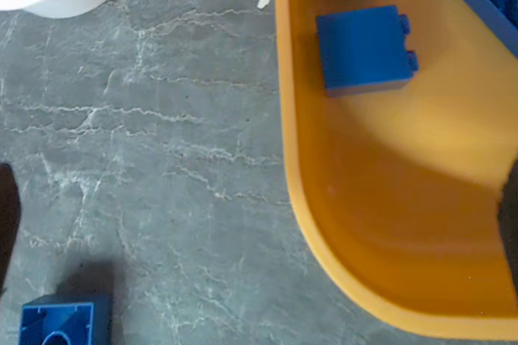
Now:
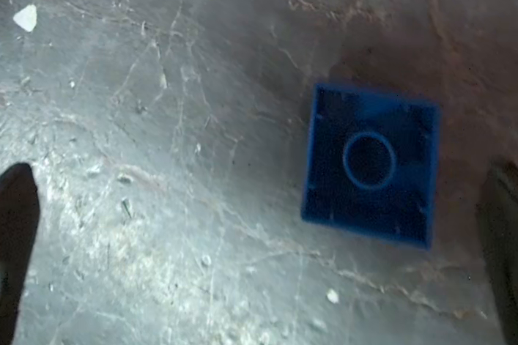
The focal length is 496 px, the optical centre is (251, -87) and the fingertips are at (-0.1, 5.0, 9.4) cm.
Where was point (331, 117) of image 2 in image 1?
[32, 328]
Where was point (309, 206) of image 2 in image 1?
out of view
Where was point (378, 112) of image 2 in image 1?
[64, 315]
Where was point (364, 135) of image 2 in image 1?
[53, 335]
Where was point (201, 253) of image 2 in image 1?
out of view
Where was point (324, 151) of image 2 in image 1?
out of view
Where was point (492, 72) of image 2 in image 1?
[154, 264]
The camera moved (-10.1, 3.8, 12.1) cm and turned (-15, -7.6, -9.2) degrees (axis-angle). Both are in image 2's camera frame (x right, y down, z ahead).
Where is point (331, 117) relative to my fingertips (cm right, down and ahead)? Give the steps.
Match in image 1: (32, 328)
Lens distortion: small
With the camera's turn undone = (32, 328) rotated by (15, 7.6, 9.2) degrees = (90, 104)
Disparity in x = 90 - 331 = -241 px
Pixels from centre = 90 - 251 = -161 px
Depth = (focal length * move right - pixels from centre * move ahead) / disparity = (496 * (-10.1) - (-161) * 12.1) / (-241) = (-5009.6 - (-1948.1)) / (-241) = -3061.5 / (-241) = 12.7 cm
Right of the camera ≈ 2.1 cm
Down from the camera ≈ 4.9 cm
Offset = (right, down, depth) - fingertips = (2.1, 4.9, 12.7) - (-0.1, 5.0, 9.4) = (2.2, -0.1, 3.3) cm
Is that point where the fingertips would close? no
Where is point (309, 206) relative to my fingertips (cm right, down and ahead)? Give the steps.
Match in image 1: out of view, so can't triangulate
Depth by eye ≈ 12.6 cm
Right of the camera ≈ 1.5 cm
Down from the camera ≈ 7.0 cm
Offset = (right, down, depth) - fingertips = (1.5, 7.0, 12.6) - (-0.1, 5.0, 9.4) = (1.6, 2.0, 3.2) cm
Is that point where the fingertips would close? no
